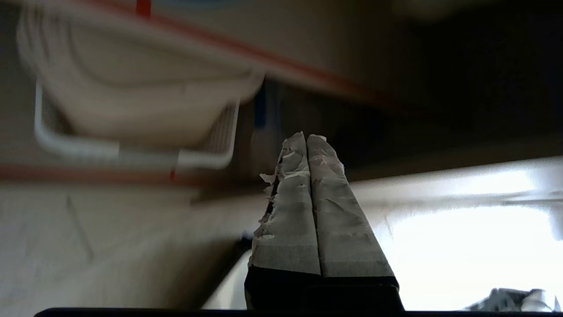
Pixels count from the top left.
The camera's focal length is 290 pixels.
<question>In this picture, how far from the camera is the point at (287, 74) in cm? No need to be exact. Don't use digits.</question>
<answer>twenty-nine centimetres</answer>
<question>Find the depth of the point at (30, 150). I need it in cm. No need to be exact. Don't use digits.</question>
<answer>forty-six centimetres</answer>
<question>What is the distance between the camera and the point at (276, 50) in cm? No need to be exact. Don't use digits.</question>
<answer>twenty-eight centimetres</answer>
